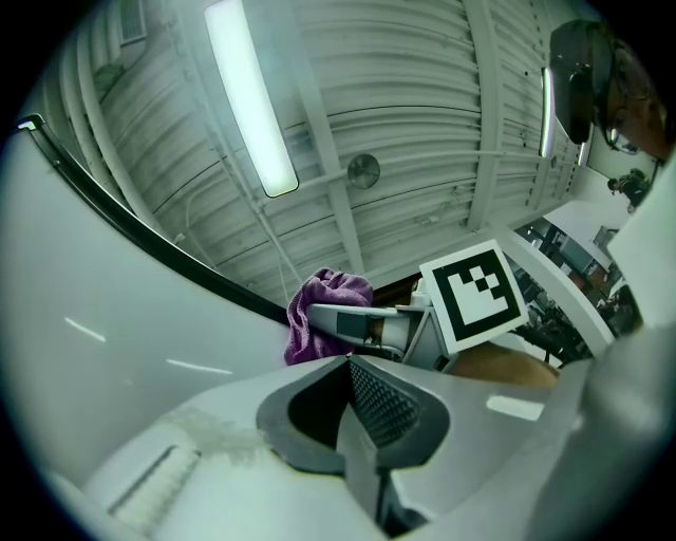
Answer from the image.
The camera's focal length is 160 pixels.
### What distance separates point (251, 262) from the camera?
139.3 centimetres

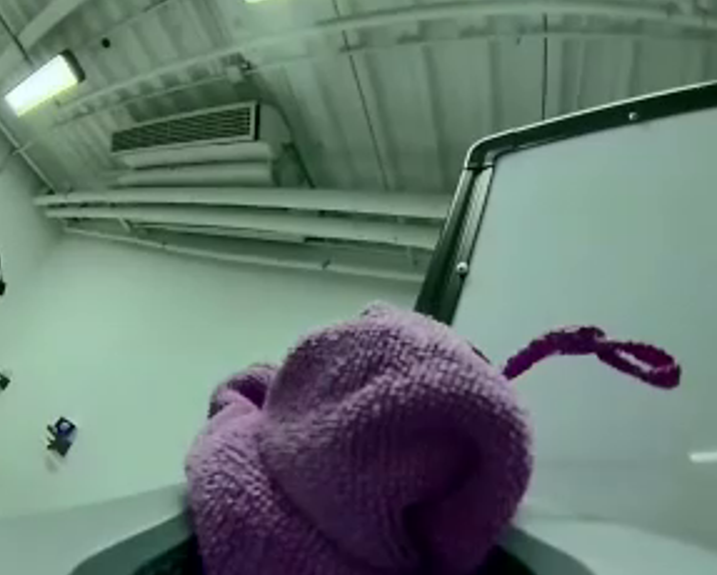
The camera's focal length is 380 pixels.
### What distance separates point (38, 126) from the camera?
260.0 centimetres

